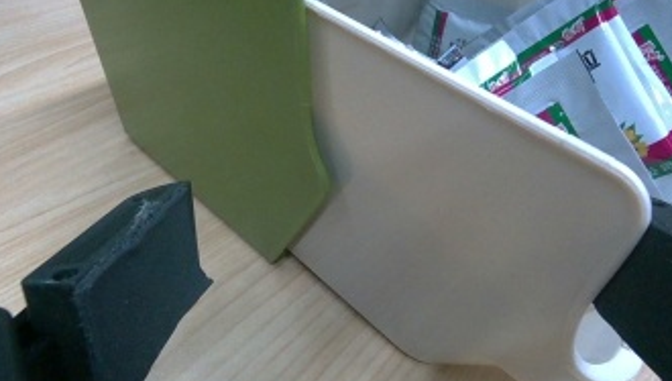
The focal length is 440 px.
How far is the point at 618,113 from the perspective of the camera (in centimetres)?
14.7

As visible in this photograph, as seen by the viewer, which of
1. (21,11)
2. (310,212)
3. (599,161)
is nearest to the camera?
(599,161)

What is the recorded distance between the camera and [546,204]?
7.8 cm

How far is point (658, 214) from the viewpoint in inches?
2.73

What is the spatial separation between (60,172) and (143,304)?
7.24 inches

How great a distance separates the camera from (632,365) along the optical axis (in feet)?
0.33

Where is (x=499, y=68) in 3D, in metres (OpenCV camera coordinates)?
(0.056, -0.042, 0.150)

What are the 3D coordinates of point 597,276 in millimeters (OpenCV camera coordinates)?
(48, 16, 78)

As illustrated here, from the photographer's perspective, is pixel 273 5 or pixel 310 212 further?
pixel 310 212

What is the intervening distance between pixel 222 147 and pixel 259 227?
3.5 centimetres

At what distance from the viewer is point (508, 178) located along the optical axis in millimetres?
81

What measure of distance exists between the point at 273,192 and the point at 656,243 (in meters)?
0.11

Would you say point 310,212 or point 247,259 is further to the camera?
point 247,259

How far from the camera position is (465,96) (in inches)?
3.11

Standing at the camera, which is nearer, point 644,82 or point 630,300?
point 630,300

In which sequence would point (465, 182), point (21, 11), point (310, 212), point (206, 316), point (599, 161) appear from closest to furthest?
point (599, 161), point (465, 182), point (310, 212), point (206, 316), point (21, 11)

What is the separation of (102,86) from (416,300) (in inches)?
9.49

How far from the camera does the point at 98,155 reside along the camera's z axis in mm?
231

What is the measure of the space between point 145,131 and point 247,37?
11.7 centimetres

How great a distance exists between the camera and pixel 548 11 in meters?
0.15

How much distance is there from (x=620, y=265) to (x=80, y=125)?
0.26 m

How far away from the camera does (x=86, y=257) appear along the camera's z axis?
64mm

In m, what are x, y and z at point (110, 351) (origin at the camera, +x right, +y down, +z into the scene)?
(-0.032, 0.023, 0.064)
